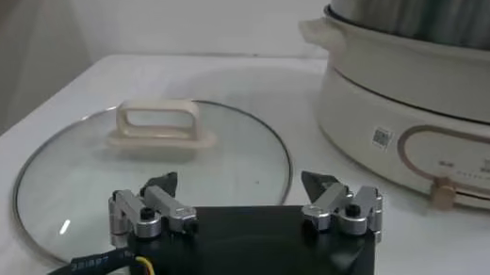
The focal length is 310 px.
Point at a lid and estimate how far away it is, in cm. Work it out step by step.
Position in the image: (199, 139)
Opposite edges: (13, 204), (275, 133)
Size in the image = sqrt((275 - 13)^2 + (204 - 133)^2) = 271 px
Real size: about 28.4 cm
Distance = focal length * real size / size in the image = 310 * 28.4 / 271 = 32.5 cm
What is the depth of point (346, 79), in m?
0.326
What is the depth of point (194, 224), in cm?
15.2
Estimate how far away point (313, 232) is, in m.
0.147
